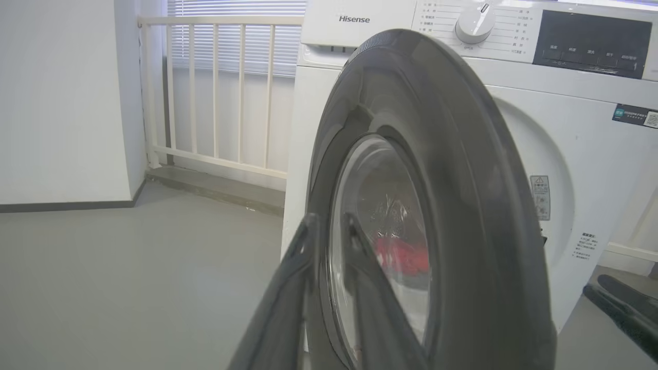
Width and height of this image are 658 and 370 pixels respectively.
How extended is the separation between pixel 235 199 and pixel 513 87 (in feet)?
4.872

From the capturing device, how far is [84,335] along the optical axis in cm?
64.6

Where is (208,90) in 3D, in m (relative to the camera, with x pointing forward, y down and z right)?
(1.494, -0.658, -0.735)

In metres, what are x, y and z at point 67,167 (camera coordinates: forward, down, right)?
(1.256, -0.165, -1.394)

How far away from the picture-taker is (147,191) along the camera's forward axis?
168.8 centimetres

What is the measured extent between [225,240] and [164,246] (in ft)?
0.843

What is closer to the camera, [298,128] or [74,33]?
[298,128]

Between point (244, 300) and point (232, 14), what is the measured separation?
58.72 inches

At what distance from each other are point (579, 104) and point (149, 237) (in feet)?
4.921

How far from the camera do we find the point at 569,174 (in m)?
0.385

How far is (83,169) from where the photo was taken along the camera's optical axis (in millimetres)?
1284

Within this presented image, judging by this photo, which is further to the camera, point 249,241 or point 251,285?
point 249,241

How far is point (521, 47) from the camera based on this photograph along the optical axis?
363mm

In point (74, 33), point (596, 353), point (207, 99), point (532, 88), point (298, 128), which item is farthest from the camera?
point (207, 99)

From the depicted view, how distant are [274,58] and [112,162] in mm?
1045

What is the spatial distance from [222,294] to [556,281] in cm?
91.4

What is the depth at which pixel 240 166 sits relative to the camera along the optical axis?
1571mm

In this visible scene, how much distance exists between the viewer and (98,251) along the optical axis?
1.010 metres

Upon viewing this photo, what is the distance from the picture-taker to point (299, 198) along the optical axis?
530mm

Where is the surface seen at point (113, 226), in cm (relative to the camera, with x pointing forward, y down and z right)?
(121.1, 14.1, -108.0)

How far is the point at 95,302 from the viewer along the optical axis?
758 mm

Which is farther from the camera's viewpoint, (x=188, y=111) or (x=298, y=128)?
(x=188, y=111)

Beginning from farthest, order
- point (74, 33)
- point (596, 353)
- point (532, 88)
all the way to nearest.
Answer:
point (74, 33) > point (596, 353) > point (532, 88)
